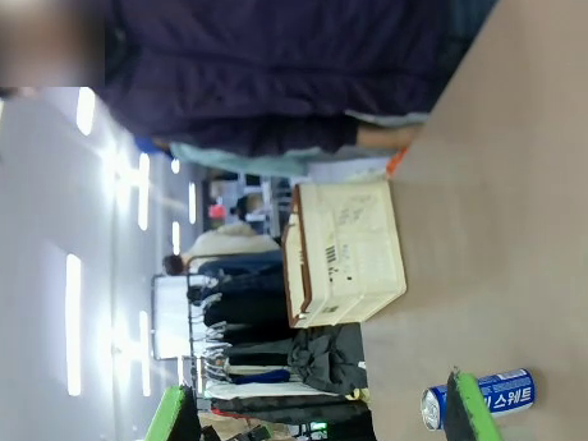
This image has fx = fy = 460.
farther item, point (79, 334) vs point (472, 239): point (79, 334)
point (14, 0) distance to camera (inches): 24.2
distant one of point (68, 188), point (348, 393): point (68, 188)
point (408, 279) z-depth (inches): 35.4
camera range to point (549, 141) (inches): 17.4
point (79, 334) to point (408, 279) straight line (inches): 99.2
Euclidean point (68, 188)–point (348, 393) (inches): 90.7
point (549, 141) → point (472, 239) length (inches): 8.6
